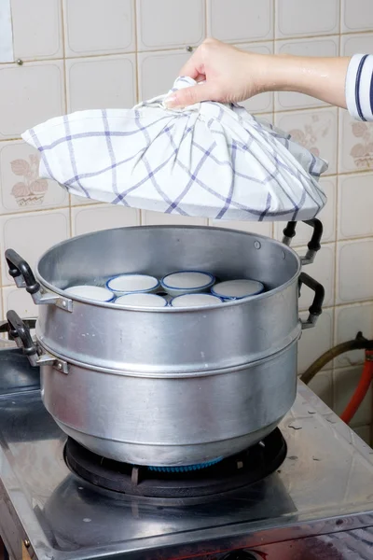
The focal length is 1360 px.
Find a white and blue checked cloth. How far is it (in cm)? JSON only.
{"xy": [182, 161], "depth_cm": 151.9}
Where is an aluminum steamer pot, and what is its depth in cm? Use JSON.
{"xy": [168, 348], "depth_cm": 154.0}
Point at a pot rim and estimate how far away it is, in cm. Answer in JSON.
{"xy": [172, 309], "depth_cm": 151.4}
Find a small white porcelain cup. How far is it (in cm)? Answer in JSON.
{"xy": [186, 282], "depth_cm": 178.4}
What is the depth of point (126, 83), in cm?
218.7
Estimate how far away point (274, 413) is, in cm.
163.5
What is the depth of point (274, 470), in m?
1.705
